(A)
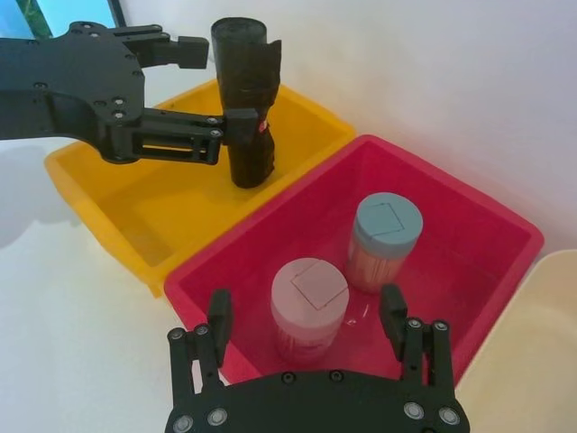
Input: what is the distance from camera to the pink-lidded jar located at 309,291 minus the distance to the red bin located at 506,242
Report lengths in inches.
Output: Approximately -2.9 in.
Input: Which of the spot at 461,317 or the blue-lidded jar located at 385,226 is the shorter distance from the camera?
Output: The blue-lidded jar located at 385,226, by the look of it.
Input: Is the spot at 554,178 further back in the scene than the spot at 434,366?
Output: Yes
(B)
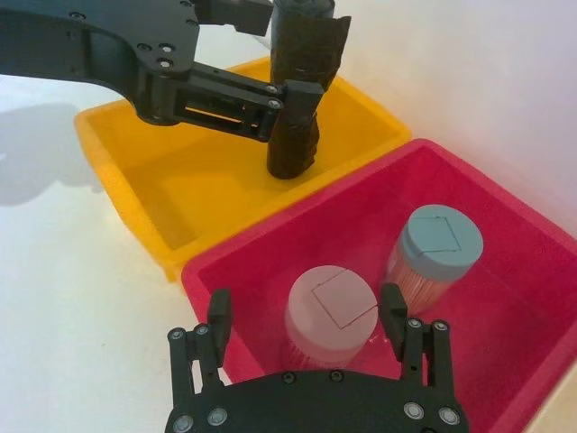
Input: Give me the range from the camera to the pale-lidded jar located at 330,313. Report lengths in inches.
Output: Looks like 7.6 in.
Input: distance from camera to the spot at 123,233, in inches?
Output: 12.3 in or so.
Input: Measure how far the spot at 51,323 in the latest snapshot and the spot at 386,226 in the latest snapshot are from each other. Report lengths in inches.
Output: They're about 11.5 in apart.
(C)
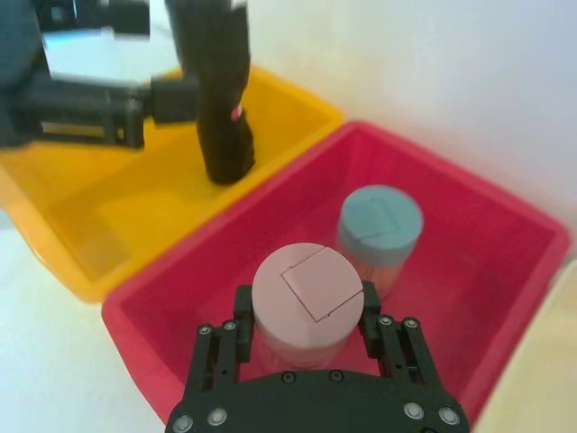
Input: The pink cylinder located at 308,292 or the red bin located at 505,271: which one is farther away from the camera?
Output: The red bin is further away.
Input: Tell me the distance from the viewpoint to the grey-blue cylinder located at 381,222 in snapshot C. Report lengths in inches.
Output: The grey-blue cylinder located at 381,222 in snapshot C sits about 8.5 in away.
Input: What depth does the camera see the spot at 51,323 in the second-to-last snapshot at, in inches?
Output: It's about 10.6 in away.
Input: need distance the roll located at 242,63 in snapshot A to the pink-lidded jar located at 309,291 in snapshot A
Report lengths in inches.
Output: Roughly 7.0 in.
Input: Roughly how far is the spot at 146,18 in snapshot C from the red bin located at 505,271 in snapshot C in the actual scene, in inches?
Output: Estimated: 11.8 in.
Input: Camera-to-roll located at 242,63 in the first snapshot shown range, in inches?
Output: Somewhere near 10.7 in.
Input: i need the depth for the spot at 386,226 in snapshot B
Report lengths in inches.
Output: About 13.1 in.
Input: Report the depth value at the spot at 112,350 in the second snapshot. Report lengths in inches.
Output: It's roughly 10.3 in from the lens.
